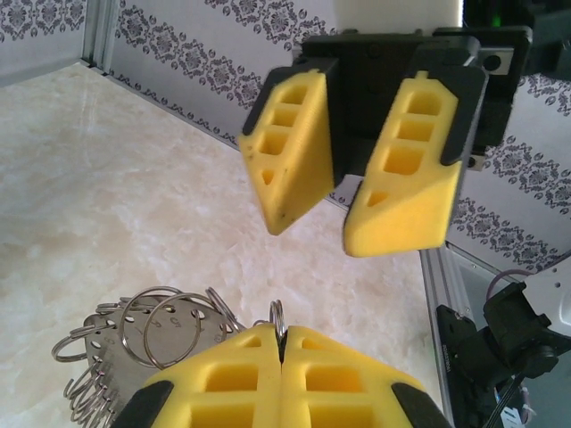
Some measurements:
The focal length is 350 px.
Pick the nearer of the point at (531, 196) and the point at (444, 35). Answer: the point at (444, 35)
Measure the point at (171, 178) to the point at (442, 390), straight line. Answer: 46.1 cm
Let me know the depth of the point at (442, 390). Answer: 44.5 cm
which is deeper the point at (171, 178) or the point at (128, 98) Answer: the point at (128, 98)
